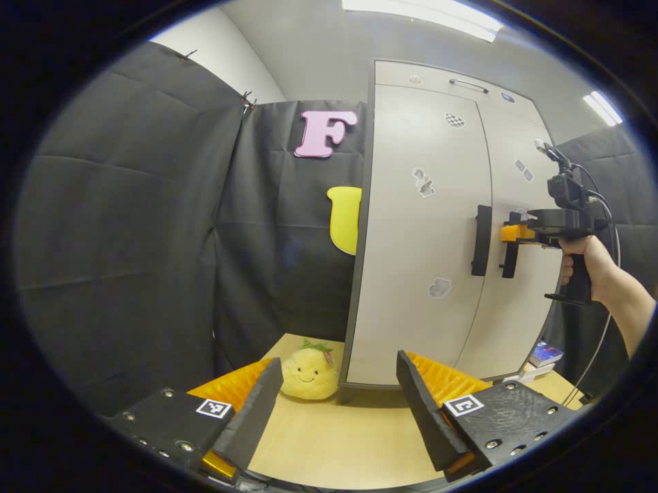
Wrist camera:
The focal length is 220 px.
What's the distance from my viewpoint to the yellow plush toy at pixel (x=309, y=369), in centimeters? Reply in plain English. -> From the lens, the yellow plush toy at pixel (x=309, y=369) is about 51.9 cm away.
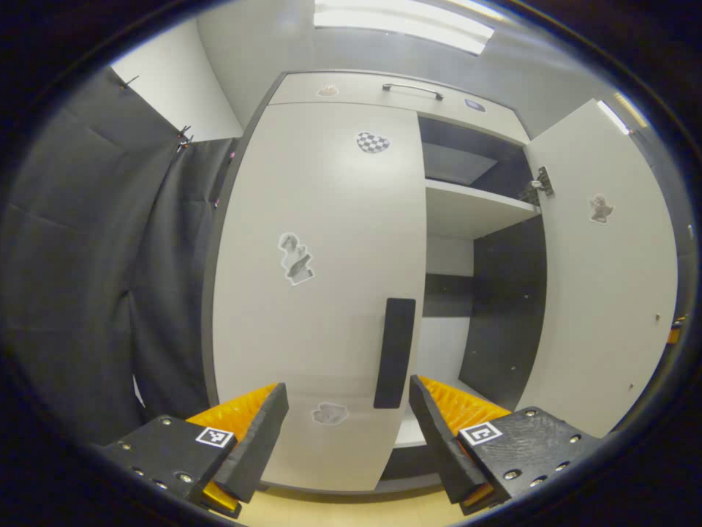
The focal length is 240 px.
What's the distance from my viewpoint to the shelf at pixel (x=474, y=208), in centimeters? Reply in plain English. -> From the lens, the shelf at pixel (x=474, y=208) is about 37.8 cm away.
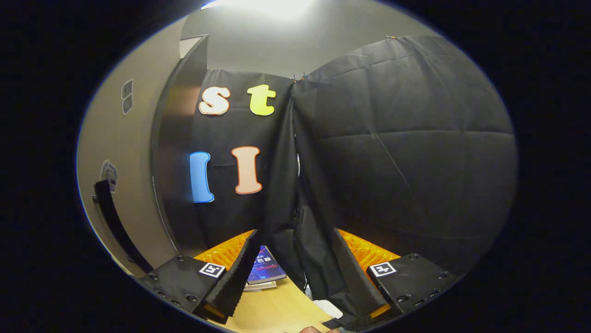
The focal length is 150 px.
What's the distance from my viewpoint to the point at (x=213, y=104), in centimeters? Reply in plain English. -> From the lens, the point at (x=213, y=104) is about 69.8 cm away.
